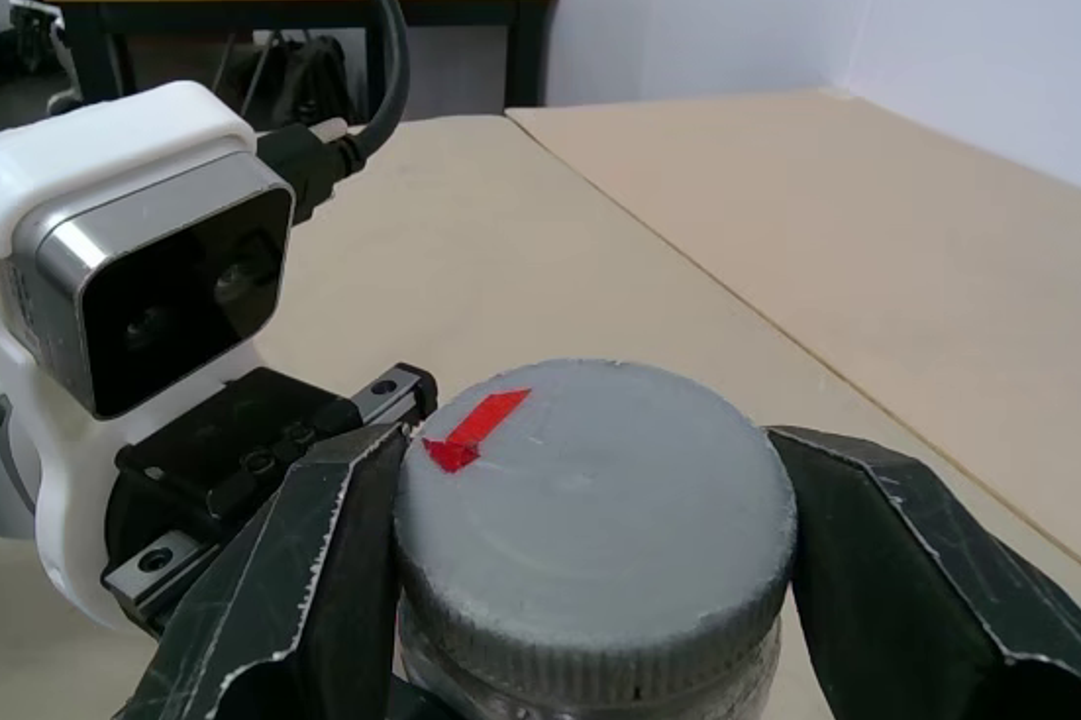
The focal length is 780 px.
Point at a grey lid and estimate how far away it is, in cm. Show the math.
Location: (599, 564)
Endpoints: (397, 533), (793, 533)
Span in the image = 793 - 397 = 396 px
Actual span ≈ 4.4 cm
Depth = focal length * actual span / span in the image = 780 * 4.4 / 396 = 8.7 cm
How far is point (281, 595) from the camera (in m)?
0.06
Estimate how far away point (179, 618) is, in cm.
6.3
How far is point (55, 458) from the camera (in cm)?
14.3
